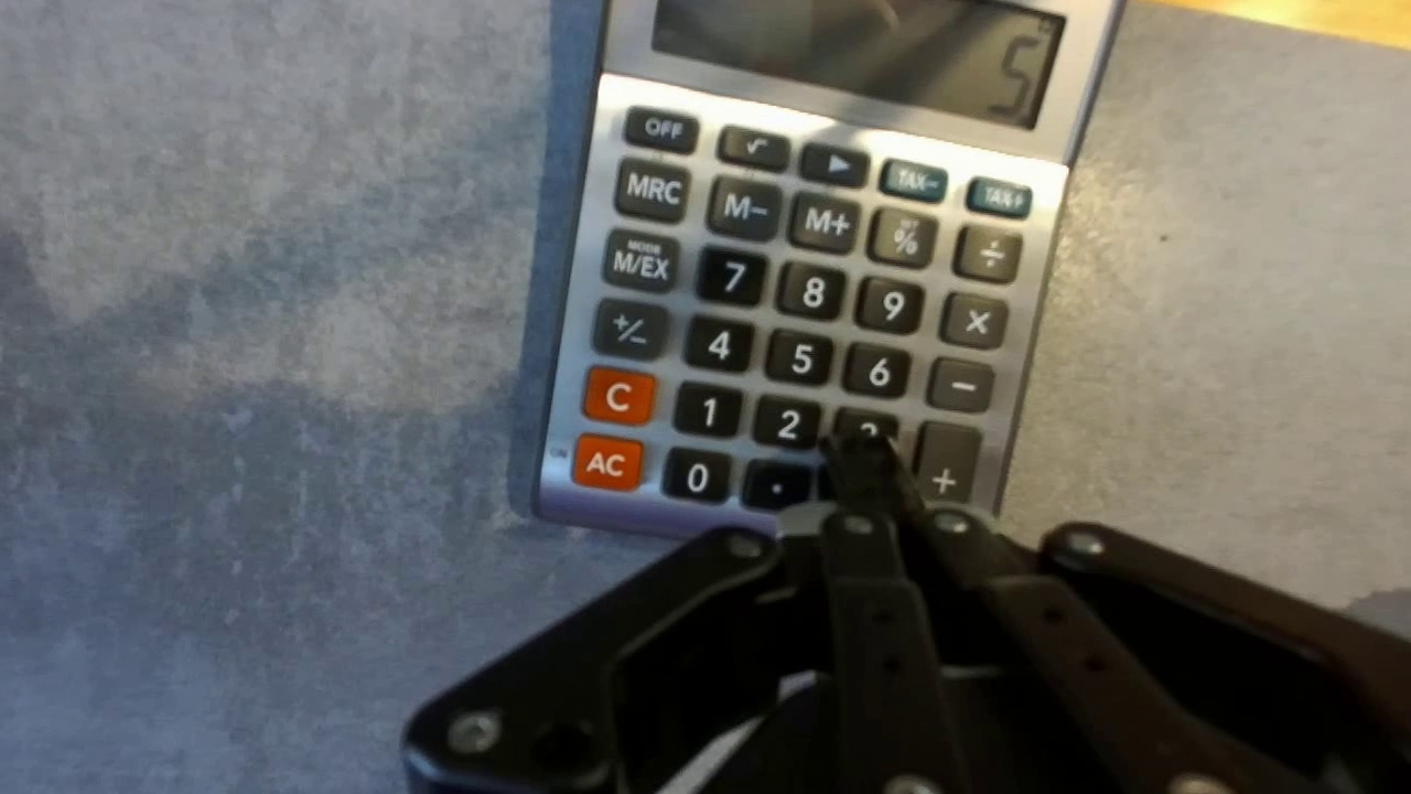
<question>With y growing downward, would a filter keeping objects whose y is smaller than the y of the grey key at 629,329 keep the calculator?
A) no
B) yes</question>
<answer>B</answer>
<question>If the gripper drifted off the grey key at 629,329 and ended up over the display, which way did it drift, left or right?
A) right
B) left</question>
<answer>A</answer>
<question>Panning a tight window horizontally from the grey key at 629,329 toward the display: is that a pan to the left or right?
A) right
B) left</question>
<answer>A</answer>
